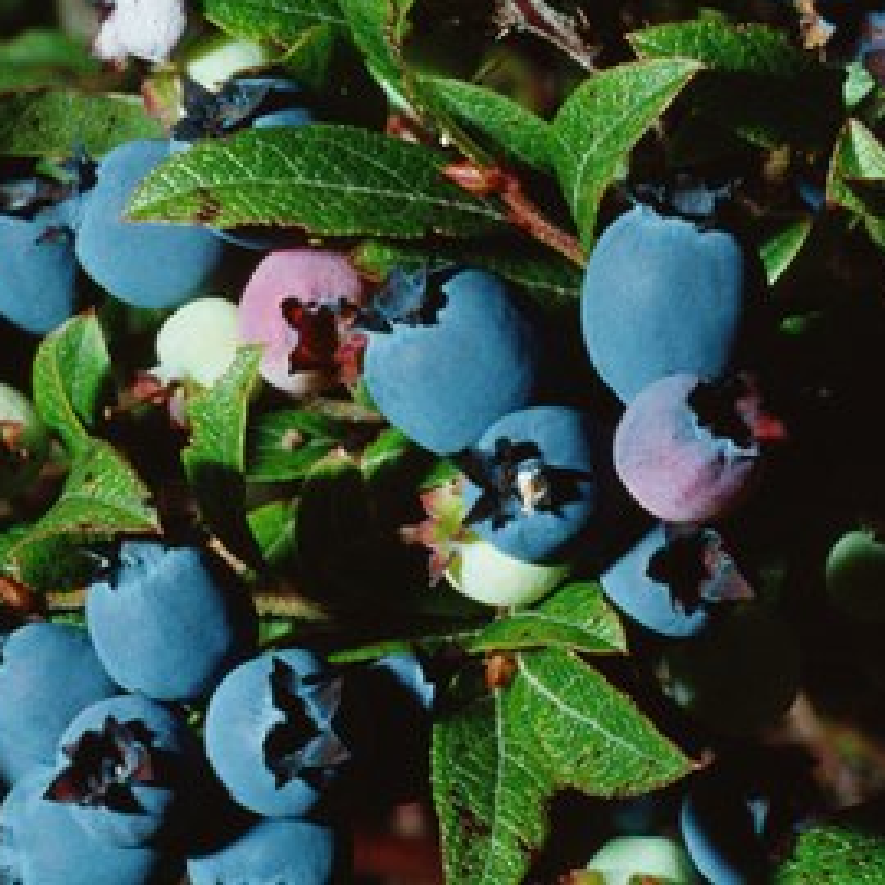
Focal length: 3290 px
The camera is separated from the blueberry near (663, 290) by 7 in.
